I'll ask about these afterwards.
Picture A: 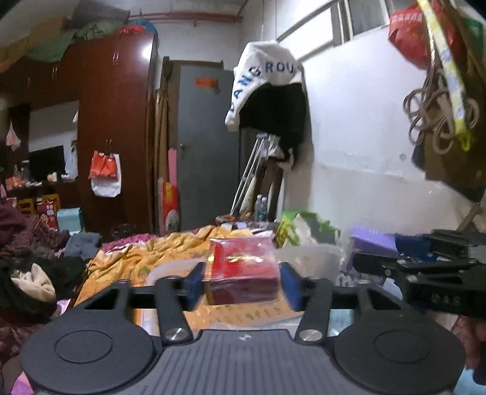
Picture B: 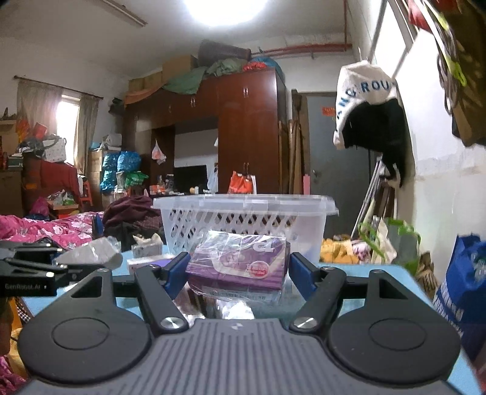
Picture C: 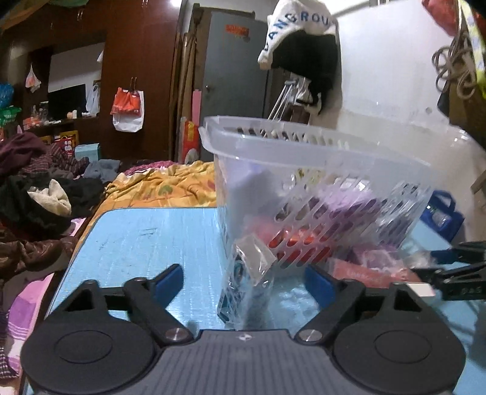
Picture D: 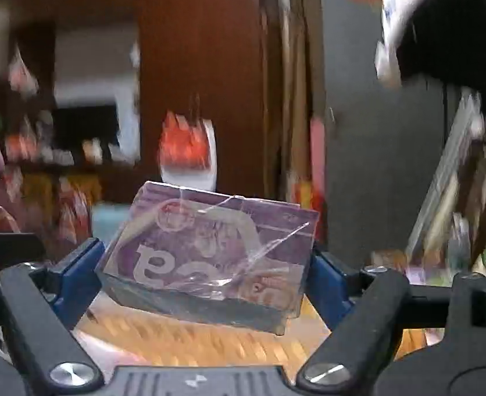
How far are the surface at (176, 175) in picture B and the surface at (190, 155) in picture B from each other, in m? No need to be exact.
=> roughly 0.4 m
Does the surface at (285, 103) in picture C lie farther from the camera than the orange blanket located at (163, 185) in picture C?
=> yep
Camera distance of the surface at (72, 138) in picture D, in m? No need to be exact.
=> 3.0 m.
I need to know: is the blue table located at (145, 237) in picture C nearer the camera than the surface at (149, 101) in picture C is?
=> yep
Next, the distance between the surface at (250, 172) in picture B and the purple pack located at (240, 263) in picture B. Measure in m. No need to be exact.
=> 2.6 m
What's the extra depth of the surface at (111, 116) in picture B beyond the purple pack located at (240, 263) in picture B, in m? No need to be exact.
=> The surface at (111, 116) in picture B is farther by 3.4 m.
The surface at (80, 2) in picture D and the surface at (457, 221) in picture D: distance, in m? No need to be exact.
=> Straight line: 2.6 m.
